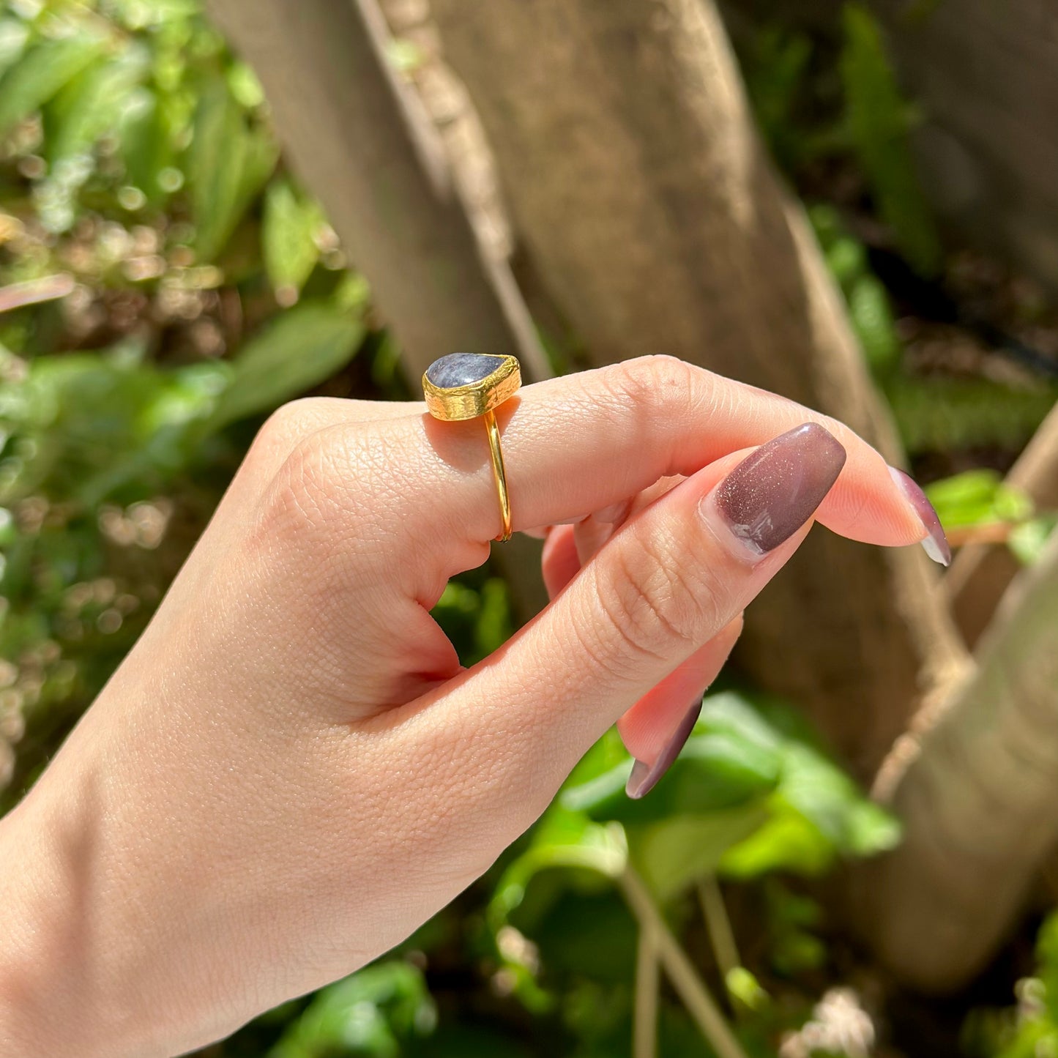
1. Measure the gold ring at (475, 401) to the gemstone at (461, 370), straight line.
0.2 inches
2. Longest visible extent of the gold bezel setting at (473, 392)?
0.5 inches
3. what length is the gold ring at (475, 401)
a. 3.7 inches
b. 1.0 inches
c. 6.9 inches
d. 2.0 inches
b
